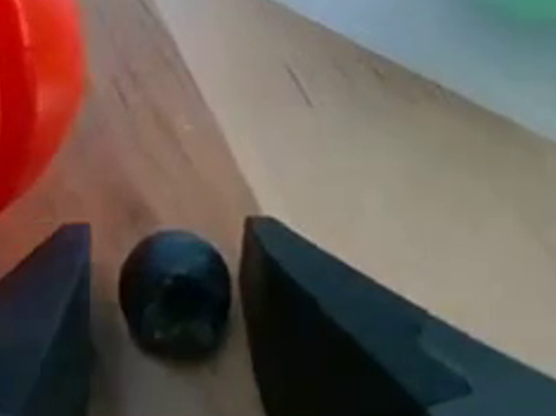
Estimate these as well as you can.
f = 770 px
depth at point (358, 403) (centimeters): 7.4
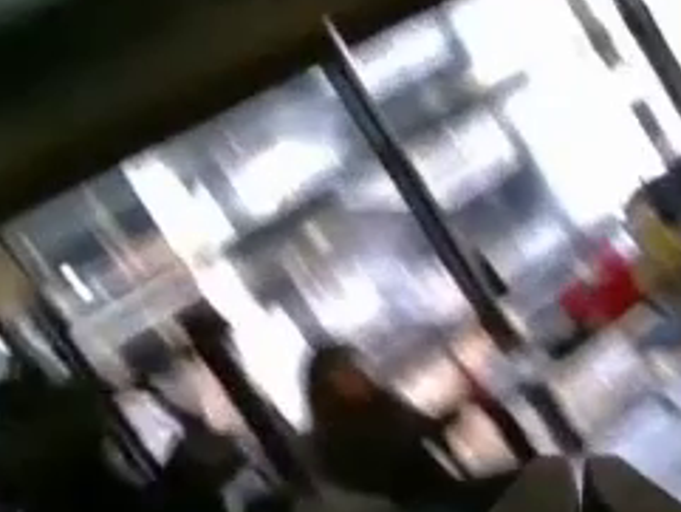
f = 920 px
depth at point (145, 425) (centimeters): 58.8
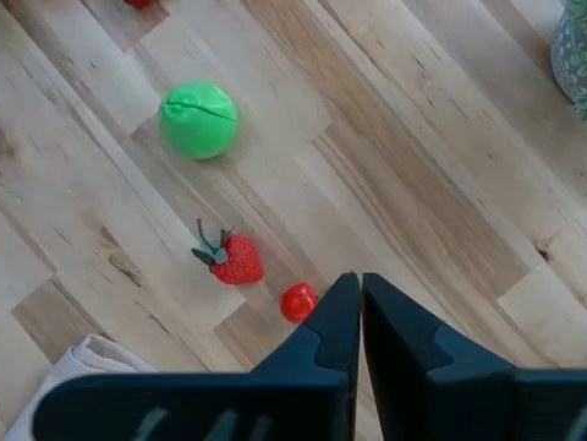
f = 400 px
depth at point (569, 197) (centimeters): 26.4
